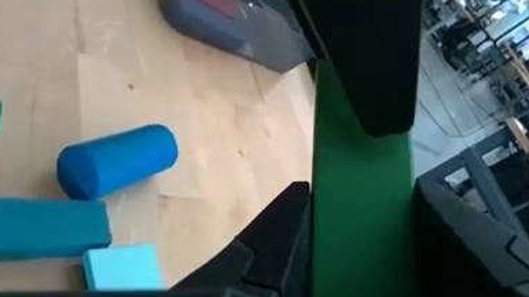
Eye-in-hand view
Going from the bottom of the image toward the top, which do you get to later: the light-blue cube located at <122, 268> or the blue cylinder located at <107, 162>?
the blue cylinder
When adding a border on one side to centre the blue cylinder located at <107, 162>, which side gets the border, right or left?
left
